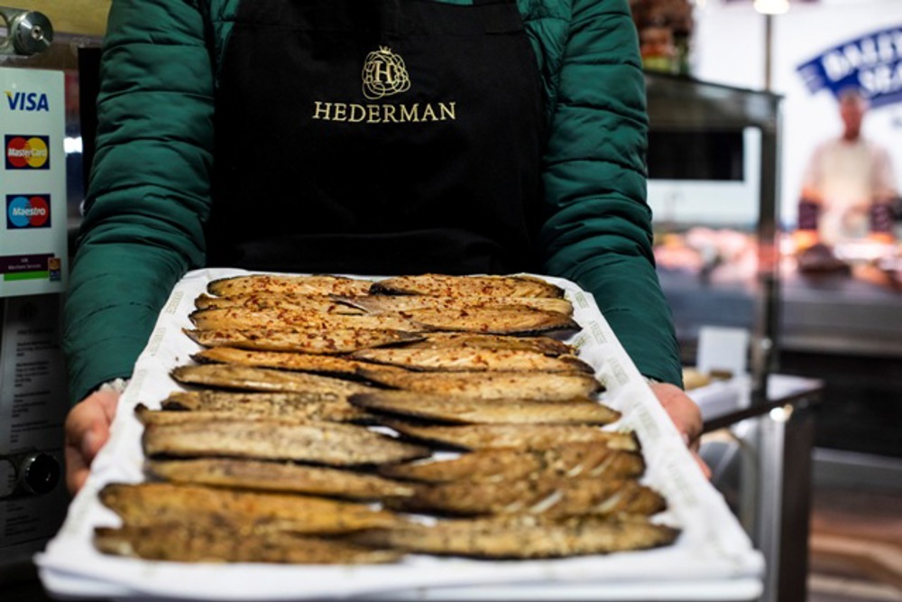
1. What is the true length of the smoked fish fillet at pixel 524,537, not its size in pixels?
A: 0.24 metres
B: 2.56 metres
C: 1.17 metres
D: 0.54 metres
A
